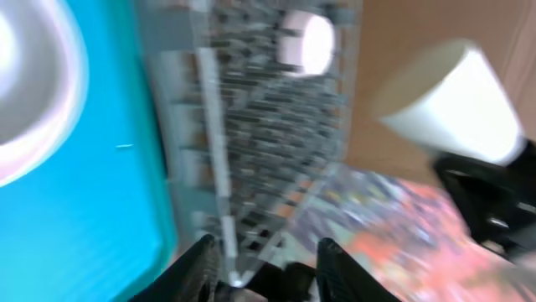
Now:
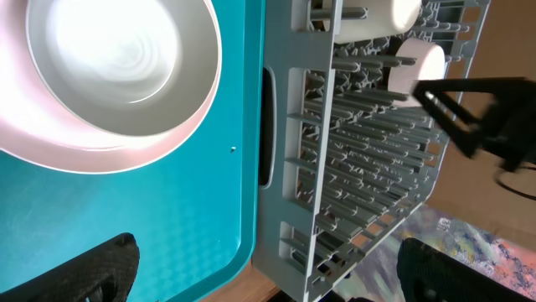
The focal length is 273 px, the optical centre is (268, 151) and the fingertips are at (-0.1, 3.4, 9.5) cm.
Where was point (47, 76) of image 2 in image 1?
out of view
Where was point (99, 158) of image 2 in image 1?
out of view
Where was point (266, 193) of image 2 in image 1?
[174, 186]
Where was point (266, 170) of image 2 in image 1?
[169, 164]
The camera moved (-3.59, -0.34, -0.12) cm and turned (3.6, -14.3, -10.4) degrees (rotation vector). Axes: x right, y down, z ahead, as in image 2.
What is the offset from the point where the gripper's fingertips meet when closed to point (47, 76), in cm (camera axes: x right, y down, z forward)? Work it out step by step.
In image 1: out of view, so can't triangulate
Depth by eye ≈ 16.9 cm
Right of the camera ≈ -13.9 cm
Down from the camera ≈ -4.7 cm
Offset = (right, down, depth) − fingertips = (-13.9, -4.7, 16.9) − (-0.1, 3.4, 9.5) = (-13.8, -8.1, 7.4) cm
Between the fingers? no
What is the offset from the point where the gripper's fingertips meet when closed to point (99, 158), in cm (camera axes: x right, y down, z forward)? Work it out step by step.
In image 1: out of view, so can't triangulate
Depth by eye ≈ 21.8 cm
Right of the camera = (x − centre x) × depth ÷ focal length = (99 − 268) × 21.8 ÷ 273 = -13.5 cm
Down from the camera = (y − centre y) × depth ÷ focal length = (158 − 151) × 21.8 ÷ 273 = 0.6 cm
Offset = (right, down, depth) − fingertips = (-13.5, 0.6, 21.8) − (-0.1, 3.4, 9.5) = (-13.4, -2.8, 12.3) cm
Between the fingers? no
